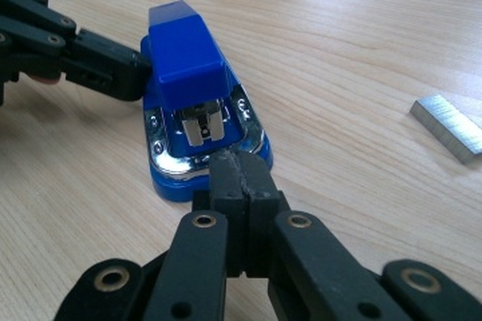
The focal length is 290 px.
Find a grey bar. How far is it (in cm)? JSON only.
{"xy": [454, 127], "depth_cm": 12.9}
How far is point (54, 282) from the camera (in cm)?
12.0
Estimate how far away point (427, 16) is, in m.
0.192
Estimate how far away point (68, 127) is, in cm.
17.6
